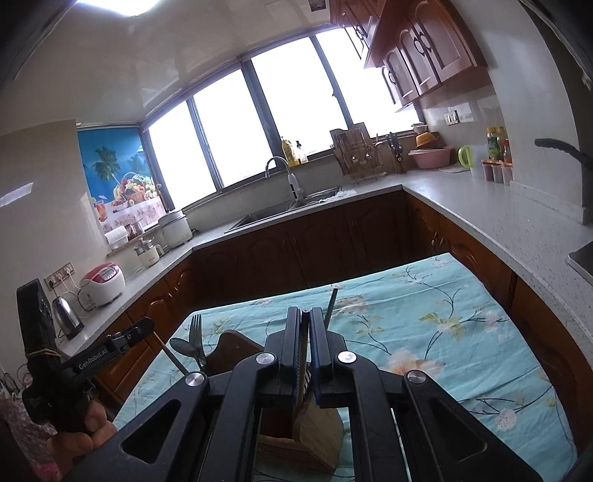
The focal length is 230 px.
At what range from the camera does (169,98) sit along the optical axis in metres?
1.507

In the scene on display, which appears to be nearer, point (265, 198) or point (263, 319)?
point (263, 319)

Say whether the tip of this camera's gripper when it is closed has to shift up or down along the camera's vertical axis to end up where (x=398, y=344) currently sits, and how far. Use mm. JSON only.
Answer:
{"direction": "down", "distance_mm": 97}

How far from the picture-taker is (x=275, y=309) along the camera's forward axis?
489 millimetres

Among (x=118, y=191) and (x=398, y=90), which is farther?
(x=118, y=191)

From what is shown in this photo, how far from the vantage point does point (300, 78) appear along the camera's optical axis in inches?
55.06

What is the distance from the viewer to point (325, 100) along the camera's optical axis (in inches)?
57.12

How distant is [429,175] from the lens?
40.37 inches

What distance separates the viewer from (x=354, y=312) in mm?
396

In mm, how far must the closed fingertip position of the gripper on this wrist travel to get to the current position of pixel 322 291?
372

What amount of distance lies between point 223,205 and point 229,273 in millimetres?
706

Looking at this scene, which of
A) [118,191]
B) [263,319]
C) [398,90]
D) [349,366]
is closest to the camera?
[349,366]

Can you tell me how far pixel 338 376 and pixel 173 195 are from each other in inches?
92.15

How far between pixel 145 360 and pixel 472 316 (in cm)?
124.7

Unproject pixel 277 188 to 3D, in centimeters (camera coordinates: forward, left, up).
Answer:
(166.9, 18.0, 49.4)

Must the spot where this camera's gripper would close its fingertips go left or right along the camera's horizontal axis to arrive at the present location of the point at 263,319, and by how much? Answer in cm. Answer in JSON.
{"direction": "left", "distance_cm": 8.2}

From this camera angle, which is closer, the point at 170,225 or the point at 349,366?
the point at 349,366

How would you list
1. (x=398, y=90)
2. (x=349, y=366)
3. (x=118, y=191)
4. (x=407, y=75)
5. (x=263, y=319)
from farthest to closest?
(x=118, y=191) → (x=398, y=90) → (x=407, y=75) → (x=263, y=319) → (x=349, y=366)

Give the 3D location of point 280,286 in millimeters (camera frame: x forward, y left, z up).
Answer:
(1351, 122, -198)

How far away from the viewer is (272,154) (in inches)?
64.84

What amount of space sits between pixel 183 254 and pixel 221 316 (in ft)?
3.118

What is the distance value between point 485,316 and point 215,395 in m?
0.371

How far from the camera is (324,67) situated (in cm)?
132.6

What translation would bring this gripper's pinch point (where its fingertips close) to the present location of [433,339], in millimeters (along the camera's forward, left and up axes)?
(145, -191, -89)

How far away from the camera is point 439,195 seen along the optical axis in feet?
2.234

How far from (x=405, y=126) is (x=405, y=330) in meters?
1.686

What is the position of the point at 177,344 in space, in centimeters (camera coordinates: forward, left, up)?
(19.2, 12.4, -9.1)
